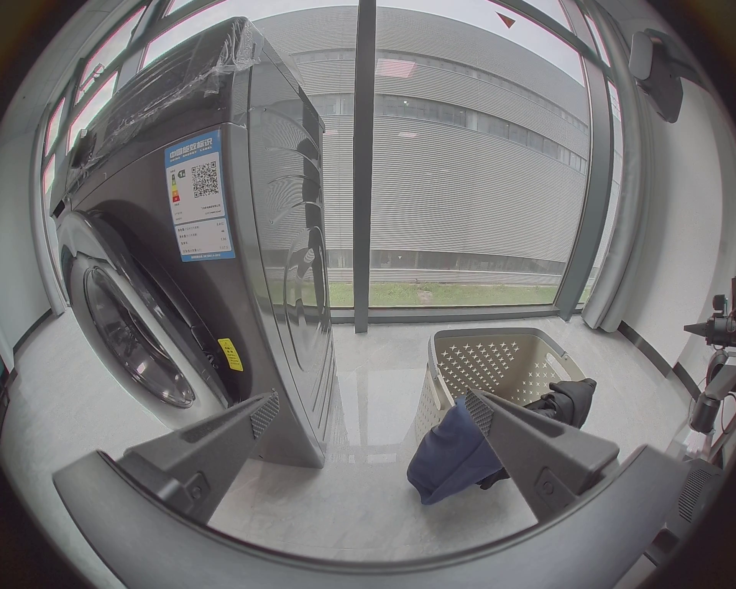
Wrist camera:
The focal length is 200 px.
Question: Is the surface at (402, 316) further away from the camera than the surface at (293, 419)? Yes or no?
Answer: yes

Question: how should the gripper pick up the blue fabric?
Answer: pinch a loose fold and lift gently

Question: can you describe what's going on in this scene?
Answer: a front-loading washing machine stands on a shiny pale floor near big windows, with a basket and some clothes beside it. the open jaws of a gripper reach in from the bottom of the view. outside there's a strip of grass and a large grey building.

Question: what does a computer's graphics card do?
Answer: it handles the work of drawing images and video for the screen.

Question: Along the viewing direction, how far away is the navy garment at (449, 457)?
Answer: 0.270 m

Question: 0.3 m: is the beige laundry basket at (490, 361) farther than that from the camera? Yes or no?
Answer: yes

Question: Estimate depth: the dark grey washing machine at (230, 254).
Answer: 0.154 m

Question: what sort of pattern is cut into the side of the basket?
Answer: it has rows of small star- or cross-shaped holes.

